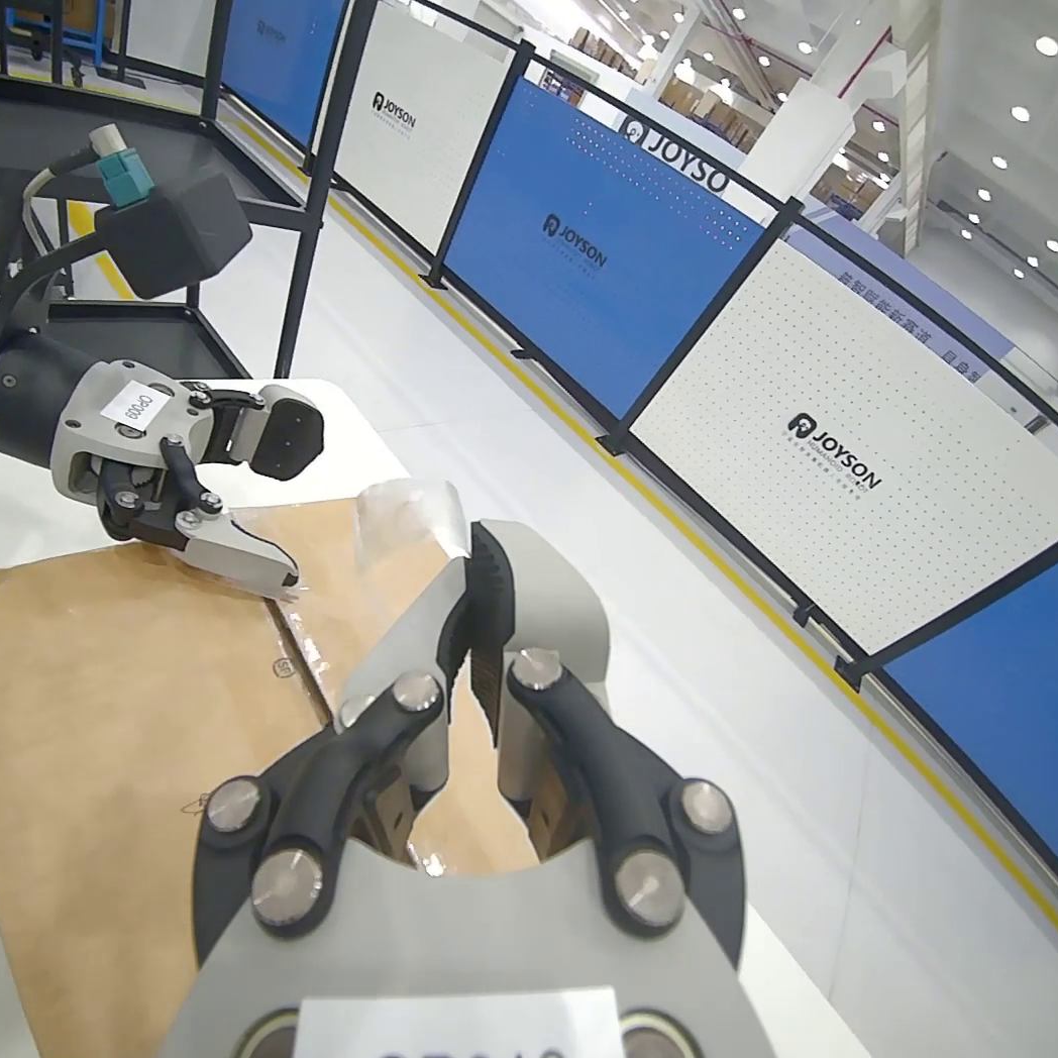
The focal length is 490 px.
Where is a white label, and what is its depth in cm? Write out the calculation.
Pixel: (570, 1027)
Endpoints: (298, 1027), (619, 1027)
Span in the image = 619 - 298 = 321 px
Real span ≈ 3.5 cm
Distance from the camera = focal length * real span / span in the image = 490 * 3.5 / 321 = 5.3 cm
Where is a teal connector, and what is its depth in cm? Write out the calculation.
Pixel: (126, 179)
Endpoints: (114, 153), (136, 201)
Span in the image = sqrt((136 - 114)^2 + (201 - 153)^2) = 53 px
Real span ≈ 1.6 cm
Distance from the camera = focal length * real span / span in the image = 490 * 1.6 / 53 = 14.8 cm
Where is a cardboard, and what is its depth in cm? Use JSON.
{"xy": [113, 682], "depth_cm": 20.1}
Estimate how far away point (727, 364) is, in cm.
201.8
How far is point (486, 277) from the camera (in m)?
2.609
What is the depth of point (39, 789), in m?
0.169
